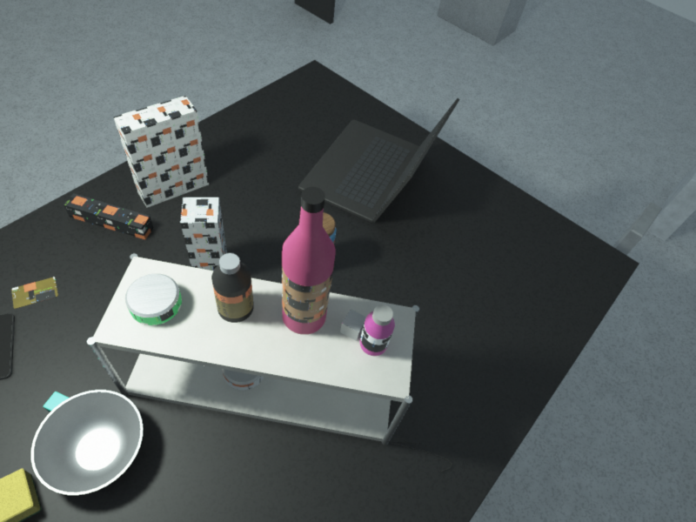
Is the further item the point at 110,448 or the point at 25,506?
the point at 110,448

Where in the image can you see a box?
(203, 231)

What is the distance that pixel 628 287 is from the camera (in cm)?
234.5

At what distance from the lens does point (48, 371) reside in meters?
1.011

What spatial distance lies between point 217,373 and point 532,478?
51.26 inches

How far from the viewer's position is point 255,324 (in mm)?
865

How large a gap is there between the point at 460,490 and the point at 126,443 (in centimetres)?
62.5

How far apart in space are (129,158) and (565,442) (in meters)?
1.736

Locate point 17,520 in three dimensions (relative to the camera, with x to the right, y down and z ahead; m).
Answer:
(-0.546, 0.429, 0.847)

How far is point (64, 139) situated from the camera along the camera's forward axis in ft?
8.240

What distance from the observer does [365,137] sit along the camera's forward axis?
150.2 cm

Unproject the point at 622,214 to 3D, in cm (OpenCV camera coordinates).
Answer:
(140.3, -23.8, 262.2)

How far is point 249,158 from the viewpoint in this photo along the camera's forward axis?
4.643 feet

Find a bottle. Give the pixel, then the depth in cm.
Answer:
(307, 268), 71.1 cm

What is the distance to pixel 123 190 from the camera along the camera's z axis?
4.266 feet

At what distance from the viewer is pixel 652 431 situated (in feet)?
6.383

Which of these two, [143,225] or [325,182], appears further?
[325,182]

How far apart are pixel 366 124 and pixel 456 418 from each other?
2.935 ft

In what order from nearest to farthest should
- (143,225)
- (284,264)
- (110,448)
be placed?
(284,264) < (110,448) < (143,225)

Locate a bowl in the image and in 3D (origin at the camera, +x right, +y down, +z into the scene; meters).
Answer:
[87, 442], at (-0.477, 0.332, 0.938)
